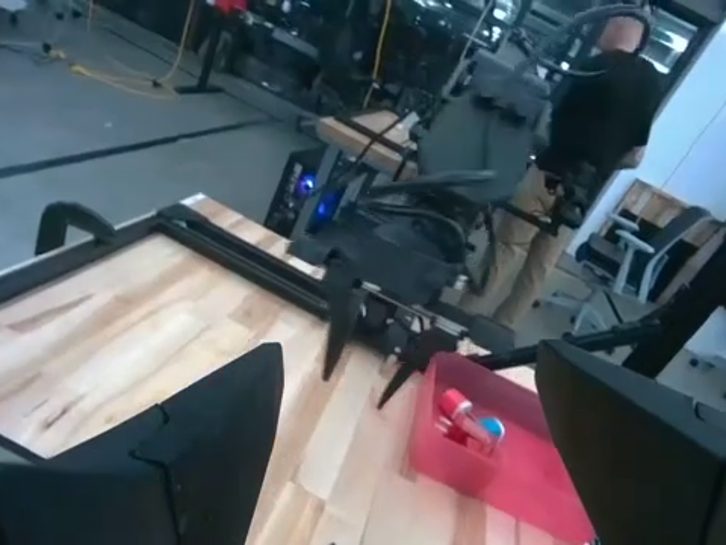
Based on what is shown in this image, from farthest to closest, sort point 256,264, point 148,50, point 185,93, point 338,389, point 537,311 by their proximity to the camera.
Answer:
point 148,50 → point 185,93 → point 537,311 → point 256,264 → point 338,389

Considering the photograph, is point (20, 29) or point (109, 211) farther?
point (20, 29)

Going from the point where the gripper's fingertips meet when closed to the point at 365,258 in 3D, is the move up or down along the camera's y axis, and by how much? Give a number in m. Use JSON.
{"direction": "up", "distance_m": 0.030}

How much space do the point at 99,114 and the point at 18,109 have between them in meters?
0.540

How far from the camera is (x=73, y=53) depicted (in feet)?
13.977

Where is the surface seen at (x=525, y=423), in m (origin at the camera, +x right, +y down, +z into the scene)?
(0.243, 0.225, 0.725)

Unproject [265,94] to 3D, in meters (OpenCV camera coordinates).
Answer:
(-1.009, -1.838, 5.096)

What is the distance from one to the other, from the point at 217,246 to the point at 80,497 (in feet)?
2.564

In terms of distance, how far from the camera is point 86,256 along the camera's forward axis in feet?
2.116

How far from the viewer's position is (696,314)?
0.628 m

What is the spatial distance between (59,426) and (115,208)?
2.398 metres

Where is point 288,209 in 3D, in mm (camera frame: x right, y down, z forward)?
(-411, -344, 2710)

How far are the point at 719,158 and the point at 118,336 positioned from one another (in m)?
4.762

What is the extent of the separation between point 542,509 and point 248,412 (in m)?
0.588

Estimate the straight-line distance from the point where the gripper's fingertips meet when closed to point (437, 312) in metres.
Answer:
0.257

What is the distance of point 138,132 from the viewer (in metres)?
3.531

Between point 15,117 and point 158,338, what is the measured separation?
3.163m

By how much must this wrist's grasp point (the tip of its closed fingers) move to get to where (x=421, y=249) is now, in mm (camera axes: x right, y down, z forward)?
(26, -36, 215)

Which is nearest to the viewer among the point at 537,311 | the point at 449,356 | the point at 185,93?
the point at 449,356

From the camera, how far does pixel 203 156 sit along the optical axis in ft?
11.973

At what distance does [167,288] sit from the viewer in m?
0.676

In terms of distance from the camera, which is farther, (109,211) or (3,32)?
(3,32)

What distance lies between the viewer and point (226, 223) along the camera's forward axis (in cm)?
88.6

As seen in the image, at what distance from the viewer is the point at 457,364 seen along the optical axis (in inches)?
27.83

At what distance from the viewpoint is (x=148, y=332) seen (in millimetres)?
590

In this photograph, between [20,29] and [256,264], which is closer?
[256,264]

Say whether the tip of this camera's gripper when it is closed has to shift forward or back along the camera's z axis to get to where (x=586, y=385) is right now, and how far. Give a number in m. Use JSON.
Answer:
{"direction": "back", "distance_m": 0.024}
